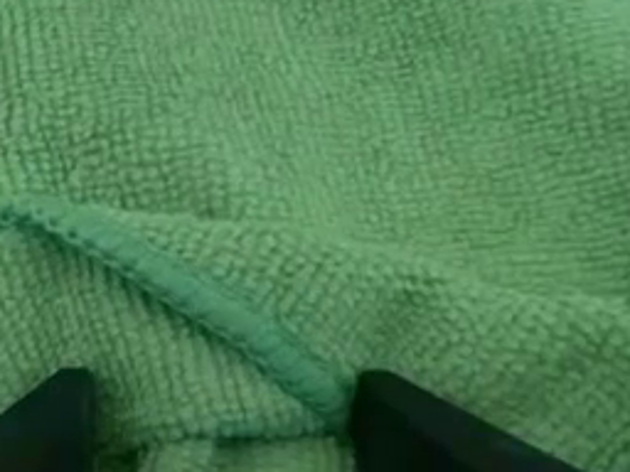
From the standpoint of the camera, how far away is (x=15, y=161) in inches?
4.70

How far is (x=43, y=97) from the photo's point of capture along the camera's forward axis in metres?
0.125

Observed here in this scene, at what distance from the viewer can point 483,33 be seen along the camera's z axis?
152 mm

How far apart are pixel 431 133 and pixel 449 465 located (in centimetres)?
7.1

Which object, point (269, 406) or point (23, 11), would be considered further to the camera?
point (23, 11)

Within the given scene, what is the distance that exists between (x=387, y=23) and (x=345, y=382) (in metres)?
0.069

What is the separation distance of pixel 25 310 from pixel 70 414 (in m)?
0.025

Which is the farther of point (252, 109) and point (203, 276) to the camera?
point (252, 109)

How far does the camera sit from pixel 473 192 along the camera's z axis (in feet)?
0.452

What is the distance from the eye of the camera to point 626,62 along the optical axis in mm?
148

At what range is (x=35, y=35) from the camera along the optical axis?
0.131 metres

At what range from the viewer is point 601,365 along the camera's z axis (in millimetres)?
120

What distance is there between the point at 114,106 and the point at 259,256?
0.036 meters

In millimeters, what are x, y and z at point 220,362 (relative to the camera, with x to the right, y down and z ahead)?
(-13, 18, 110)

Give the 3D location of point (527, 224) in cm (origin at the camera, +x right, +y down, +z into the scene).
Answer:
(3.2, -0.1, 13.6)

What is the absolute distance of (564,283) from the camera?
131 mm

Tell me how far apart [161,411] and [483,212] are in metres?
0.062

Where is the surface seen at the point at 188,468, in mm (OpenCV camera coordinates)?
(-17, 31, 103)

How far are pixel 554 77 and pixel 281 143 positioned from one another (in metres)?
0.048

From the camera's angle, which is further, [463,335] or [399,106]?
[399,106]

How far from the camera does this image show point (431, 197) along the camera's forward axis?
0.136 m
